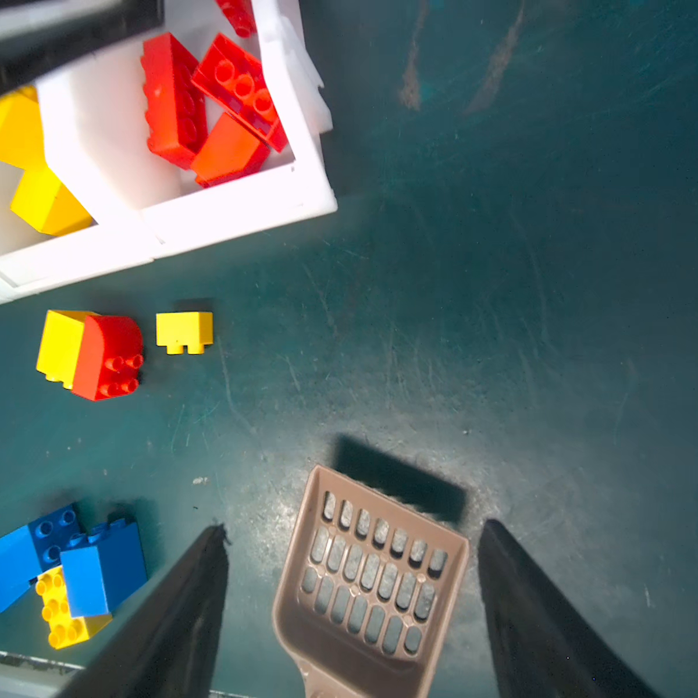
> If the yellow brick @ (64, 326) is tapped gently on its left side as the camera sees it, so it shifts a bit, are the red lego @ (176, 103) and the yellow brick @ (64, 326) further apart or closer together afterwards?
closer together
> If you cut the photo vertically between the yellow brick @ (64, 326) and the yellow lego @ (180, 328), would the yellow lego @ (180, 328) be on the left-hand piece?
no
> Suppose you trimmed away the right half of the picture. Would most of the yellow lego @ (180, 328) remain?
yes
